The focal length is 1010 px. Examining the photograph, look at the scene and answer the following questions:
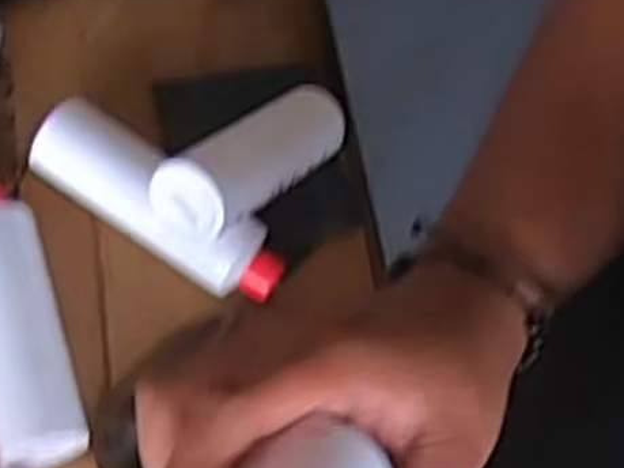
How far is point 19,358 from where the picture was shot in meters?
0.57

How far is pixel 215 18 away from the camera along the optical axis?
74.6cm

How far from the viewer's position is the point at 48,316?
589 millimetres

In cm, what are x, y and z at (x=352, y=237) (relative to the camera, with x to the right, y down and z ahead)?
(2.6, 0.2, 65.1)

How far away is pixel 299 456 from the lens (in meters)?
0.30

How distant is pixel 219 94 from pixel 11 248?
0.622 feet

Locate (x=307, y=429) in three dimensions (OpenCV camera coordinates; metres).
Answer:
(-0.001, 0.059, 0.307)

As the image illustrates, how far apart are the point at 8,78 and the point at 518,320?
453 mm

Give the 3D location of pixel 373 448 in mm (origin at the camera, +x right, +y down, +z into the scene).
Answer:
(19, 66, 313)

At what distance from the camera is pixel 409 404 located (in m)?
0.32

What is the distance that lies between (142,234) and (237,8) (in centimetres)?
21.0

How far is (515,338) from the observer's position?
36.5 cm

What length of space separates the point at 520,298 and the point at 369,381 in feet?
0.27

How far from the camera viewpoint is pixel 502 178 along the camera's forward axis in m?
0.40

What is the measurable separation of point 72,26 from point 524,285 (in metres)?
0.47

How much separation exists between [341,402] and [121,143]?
346 mm

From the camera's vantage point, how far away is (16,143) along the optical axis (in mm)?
683

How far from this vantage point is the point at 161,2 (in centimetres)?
73.5
